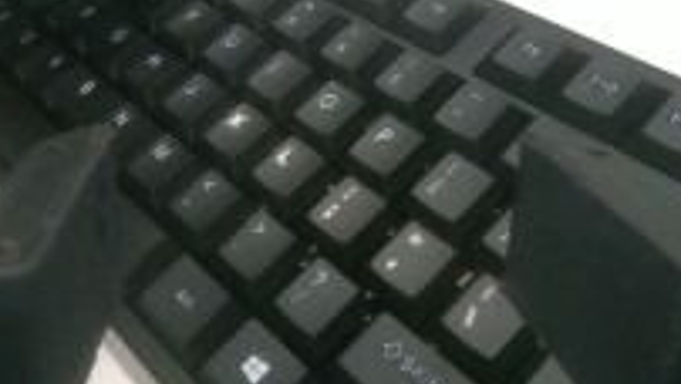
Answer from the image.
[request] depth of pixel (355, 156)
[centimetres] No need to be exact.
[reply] About 17 centimetres from the camera.
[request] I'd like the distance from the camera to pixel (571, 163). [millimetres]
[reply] Pixel (571, 163) sits about 89 millimetres away.
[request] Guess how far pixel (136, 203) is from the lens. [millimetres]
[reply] It's about 185 millimetres away.
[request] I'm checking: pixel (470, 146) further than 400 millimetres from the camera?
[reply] No.
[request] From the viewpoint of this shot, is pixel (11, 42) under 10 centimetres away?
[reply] No.
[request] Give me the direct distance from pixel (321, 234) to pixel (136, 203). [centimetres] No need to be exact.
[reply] Estimated: 5 centimetres.
